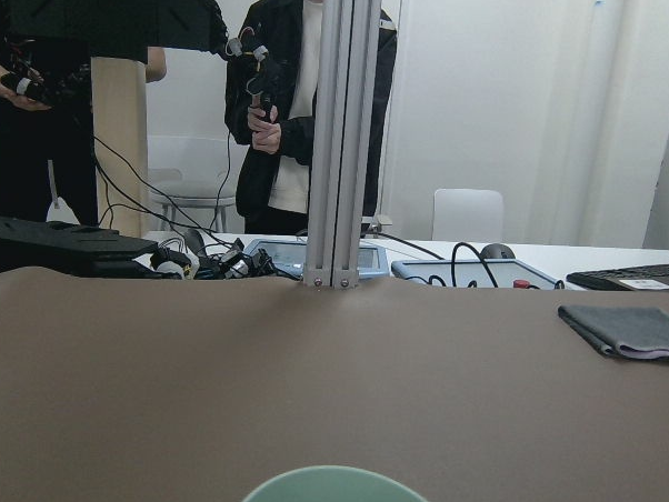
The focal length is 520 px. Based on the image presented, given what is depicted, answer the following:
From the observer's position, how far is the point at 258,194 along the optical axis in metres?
1.469

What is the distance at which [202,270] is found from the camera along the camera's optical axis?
2.733ft

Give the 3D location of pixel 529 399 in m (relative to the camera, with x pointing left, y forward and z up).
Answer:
(-0.158, 0.415, -0.120)

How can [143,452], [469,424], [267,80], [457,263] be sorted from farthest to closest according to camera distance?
[267,80]
[457,263]
[469,424]
[143,452]

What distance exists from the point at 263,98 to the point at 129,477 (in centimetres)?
113.8

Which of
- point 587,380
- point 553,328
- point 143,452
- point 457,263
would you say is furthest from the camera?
point 457,263

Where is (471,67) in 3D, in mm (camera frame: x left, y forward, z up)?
(-664, 2507, 890)

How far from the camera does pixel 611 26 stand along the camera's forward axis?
2209 millimetres

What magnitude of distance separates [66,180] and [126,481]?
1513 mm

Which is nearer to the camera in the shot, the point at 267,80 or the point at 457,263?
the point at 457,263

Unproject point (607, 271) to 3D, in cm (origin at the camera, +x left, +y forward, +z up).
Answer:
(-59.8, 112.7, -4.5)

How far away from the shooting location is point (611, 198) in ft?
7.408

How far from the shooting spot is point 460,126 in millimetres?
2578

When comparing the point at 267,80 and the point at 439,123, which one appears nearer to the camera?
the point at 267,80

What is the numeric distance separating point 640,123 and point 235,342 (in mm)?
2238

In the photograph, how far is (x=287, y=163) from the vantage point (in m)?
1.472

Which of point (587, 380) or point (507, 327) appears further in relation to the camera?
point (507, 327)

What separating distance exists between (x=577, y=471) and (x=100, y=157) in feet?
3.639

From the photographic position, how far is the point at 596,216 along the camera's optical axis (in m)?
2.327

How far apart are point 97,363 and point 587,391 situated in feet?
1.344

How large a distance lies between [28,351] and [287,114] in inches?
44.75

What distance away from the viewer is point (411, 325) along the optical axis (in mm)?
546

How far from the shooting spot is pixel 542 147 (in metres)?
2.633
